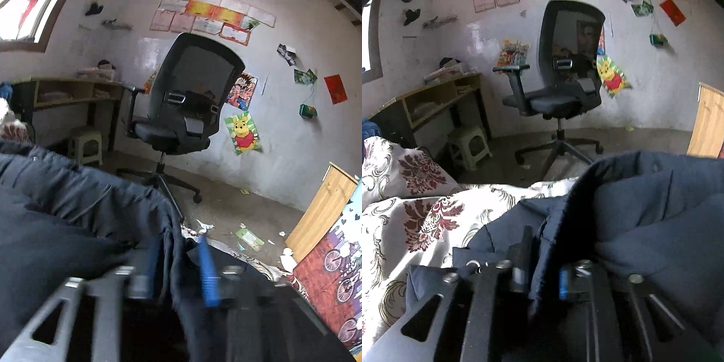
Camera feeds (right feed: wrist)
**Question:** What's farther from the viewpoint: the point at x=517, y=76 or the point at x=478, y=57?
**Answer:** the point at x=478, y=57

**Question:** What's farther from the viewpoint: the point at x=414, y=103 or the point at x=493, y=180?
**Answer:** the point at x=493, y=180

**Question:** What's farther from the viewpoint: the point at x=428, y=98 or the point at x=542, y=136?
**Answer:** the point at x=542, y=136

